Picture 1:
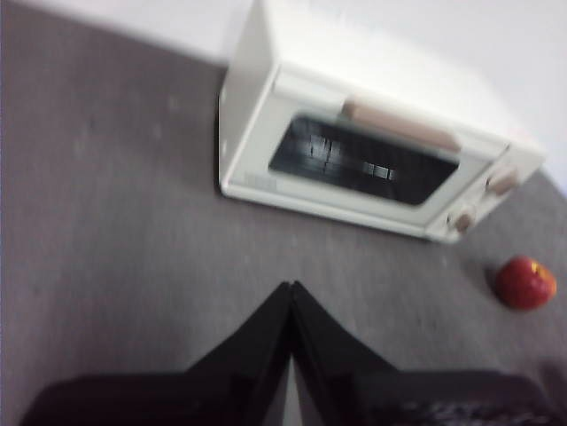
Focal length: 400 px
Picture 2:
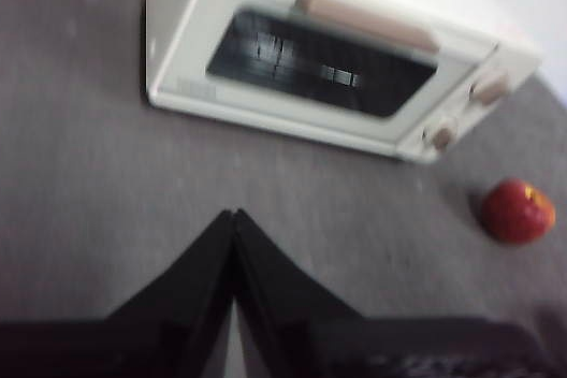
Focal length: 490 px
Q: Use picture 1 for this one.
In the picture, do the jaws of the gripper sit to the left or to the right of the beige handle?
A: left
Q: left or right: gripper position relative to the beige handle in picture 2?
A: left
